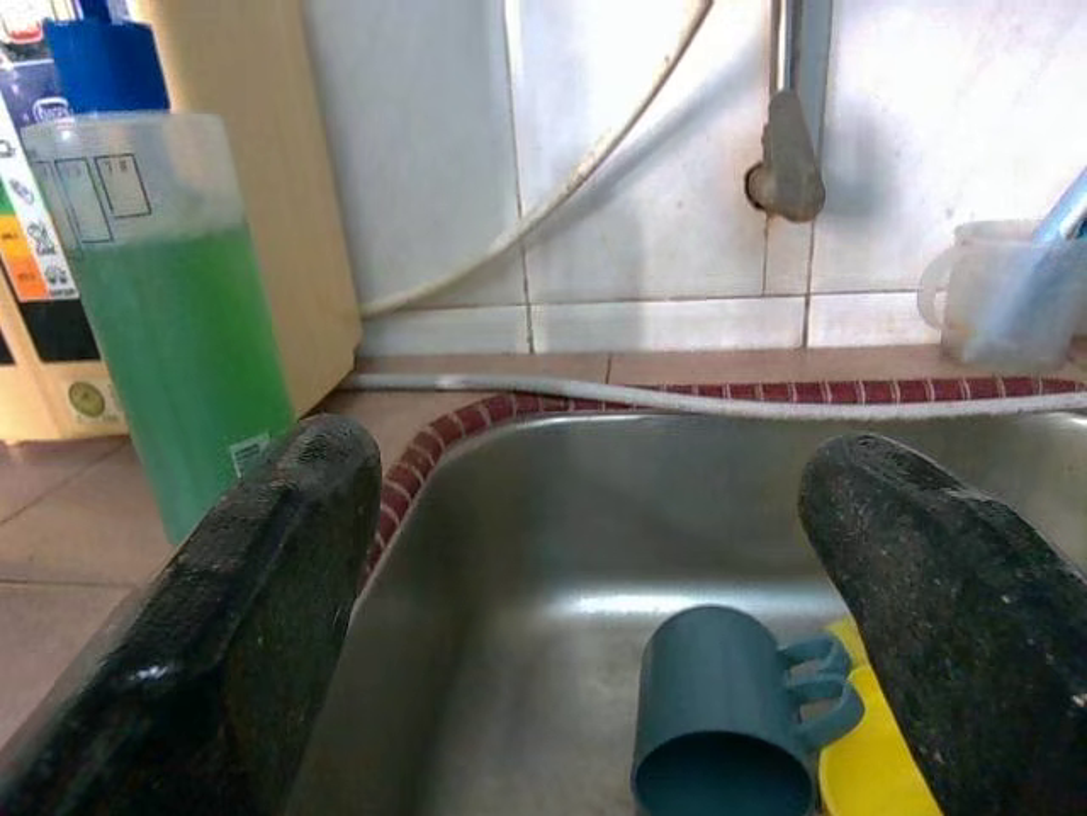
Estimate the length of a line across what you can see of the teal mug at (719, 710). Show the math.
Physical span ~ 10.2 cm
Endpoints: (637, 710), (863, 710)
Span in pixels = 863 - 637 = 226 px
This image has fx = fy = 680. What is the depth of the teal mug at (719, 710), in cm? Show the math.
Depth = focal length * physical span / span in pixels = 680 * 10.2 / 226 = 30.7 cm
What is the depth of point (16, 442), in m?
0.41
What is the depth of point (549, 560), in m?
0.43
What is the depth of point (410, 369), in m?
0.48
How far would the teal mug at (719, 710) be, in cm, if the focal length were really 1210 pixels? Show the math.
Depth = focal length * physical span / span in pixels = 1210 * 10.2 / 226 = 54.6 cm
